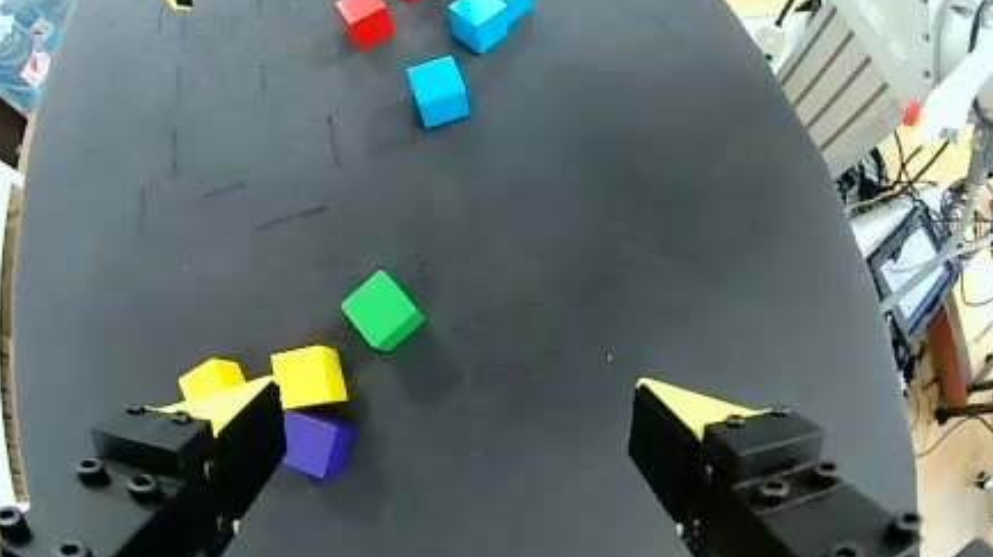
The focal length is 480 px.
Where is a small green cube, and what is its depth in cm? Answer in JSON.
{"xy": [379, 308], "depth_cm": 24.7}
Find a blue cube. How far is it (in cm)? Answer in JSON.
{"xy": [441, 95], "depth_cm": 28.9}
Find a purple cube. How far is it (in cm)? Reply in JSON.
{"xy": [319, 445], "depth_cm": 22.2}
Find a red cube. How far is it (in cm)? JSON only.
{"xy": [365, 10], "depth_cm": 32.1}
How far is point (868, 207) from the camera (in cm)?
75.9
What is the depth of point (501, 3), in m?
0.31
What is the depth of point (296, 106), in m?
0.33
